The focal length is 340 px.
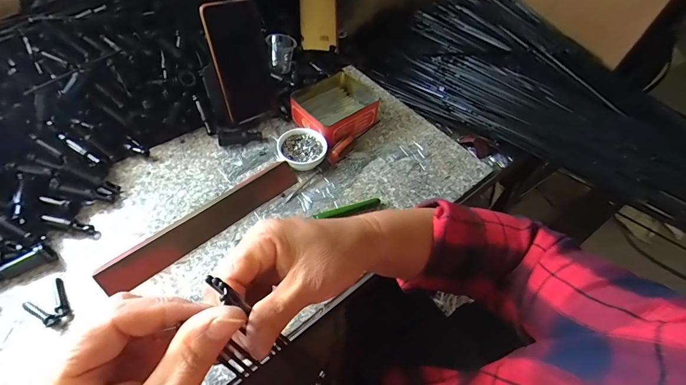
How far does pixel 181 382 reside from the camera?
14.3 cm

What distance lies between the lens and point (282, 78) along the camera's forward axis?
0.579m

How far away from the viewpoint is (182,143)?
52.8 cm

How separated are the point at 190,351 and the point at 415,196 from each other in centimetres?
39.7

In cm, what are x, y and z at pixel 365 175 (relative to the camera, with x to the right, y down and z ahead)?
(3.4, -2.6, 51.5)

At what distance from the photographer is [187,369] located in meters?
0.144

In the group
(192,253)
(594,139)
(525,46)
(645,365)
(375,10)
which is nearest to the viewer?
(645,365)

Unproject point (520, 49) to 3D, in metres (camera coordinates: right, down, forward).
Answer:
(0.323, -0.262, 0.612)

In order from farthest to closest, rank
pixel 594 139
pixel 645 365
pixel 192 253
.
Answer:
pixel 594 139
pixel 192 253
pixel 645 365

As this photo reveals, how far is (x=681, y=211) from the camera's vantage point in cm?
43.3

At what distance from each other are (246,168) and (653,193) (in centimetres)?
56.5

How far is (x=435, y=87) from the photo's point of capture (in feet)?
2.120

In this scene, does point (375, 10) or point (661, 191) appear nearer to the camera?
point (661, 191)

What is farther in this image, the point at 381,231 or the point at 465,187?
the point at 465,187

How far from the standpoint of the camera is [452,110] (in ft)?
1.999

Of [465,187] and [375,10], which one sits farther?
[375,10]

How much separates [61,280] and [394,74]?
0.646 m

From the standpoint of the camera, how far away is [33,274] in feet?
1.267

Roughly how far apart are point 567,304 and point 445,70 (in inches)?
19.83

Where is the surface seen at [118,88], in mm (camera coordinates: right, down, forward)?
(-326, -152, 487)

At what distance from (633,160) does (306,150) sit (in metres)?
0.468

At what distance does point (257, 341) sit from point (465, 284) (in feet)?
0.730

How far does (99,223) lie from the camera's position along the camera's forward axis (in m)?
0.440
